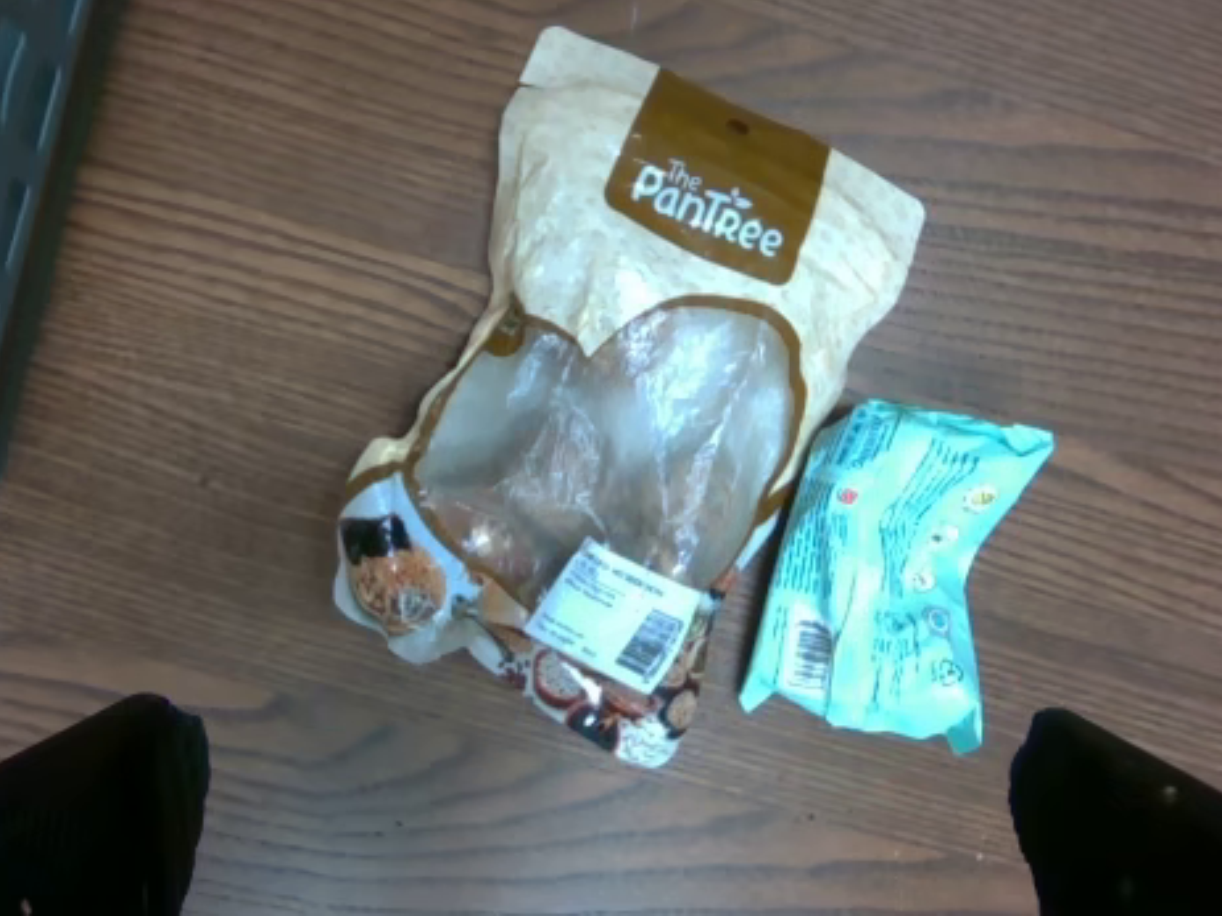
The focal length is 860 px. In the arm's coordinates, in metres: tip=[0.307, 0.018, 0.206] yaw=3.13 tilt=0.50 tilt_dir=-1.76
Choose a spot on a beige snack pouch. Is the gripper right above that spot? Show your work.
Beige snack pouch: pixel (555, 521)
Spot straight below the gripper: (545, 567)
Error right in the image: about 0.004 m
Error up in the image: about 0.015 m
Image right, in the arm's axes = (cos(yaw), sin(yaw)) = (cos(3.13), sin(3.13)) = (-1.000, 0.012)
Image up, in the arm's axes = (-sin(yaw), cos(yaw)) = (-0.012, -1.000)
Move = error right * image right + error up * image up = 0.004 * (-1.000, 0.012) + 0.015 * (-0.012, -1.000) = (-0.004, -0.015) m
Goal = tip + move = (0.307, 0.018) + (-0.004, -0.015) = (0.303, 0.003) m
Length of the move = sqrt((-0.004)^2 + (-0.015)^2) = 0.016 m
Lined up (within 0.02 m)? 0.016 < 0.02, so yes
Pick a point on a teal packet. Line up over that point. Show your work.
Teal packet: pixel (919, 476)
Spot straight below the gripper: (545, 567)
Error right in the image: about 0.125 m
Error up in the image: about 0.029 m
Image right, in the arm's axes = (cos(yaw), sin(yaw)) = (cos(3.13), sin(3.13)) = (-1.000, 0.012)
Image up, in the arm's axes = (-sin(yaw), cos(yaw)) = (-0.012, -1.000)
Move = error right * image right + error up * image up = 0.125 * (-1.000, 0.012) + 0.029 * (-0.012, -1.000) = (-0.125, -0.028) m
Goal = tip + move = (0.307, 0.018) + (-0.125, -0.028) = (0.182, -0.010) m
Length of the move = sqrt((-0.125)^2 + (-0.028)^2) = 0.128 m
Lined up before moving (within 0.02 m)? 0.128 >= 0.02, so no
